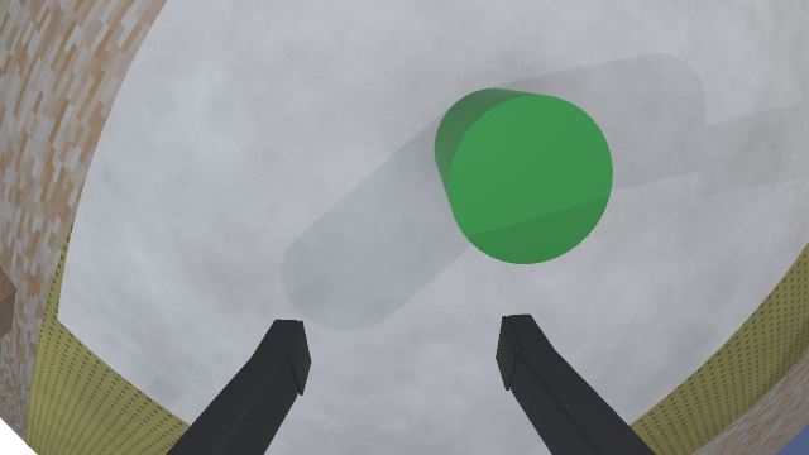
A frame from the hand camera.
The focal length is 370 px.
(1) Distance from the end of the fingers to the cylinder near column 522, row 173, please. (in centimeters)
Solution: 6.2
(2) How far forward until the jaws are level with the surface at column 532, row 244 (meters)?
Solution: 0.024
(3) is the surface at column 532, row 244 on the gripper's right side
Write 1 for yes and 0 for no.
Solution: 1
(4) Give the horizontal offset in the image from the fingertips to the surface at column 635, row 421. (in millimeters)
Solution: 205 right
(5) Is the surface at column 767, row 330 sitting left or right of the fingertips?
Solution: right
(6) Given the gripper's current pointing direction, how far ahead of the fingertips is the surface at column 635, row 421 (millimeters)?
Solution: 81
